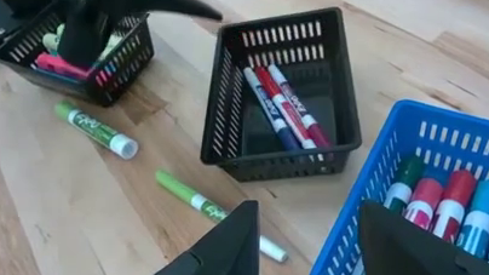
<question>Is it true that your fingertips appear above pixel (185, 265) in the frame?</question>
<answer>Yes.</answer>
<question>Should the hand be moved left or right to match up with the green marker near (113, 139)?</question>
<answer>Left.</answer>
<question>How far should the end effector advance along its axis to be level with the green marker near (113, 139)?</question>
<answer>24.4cm.</answer>
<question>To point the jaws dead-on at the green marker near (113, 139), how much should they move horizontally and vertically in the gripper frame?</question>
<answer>15.8cm to the left, 6.5cm down.</answer>
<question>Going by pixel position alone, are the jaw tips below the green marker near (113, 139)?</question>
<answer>Yes.</answer>
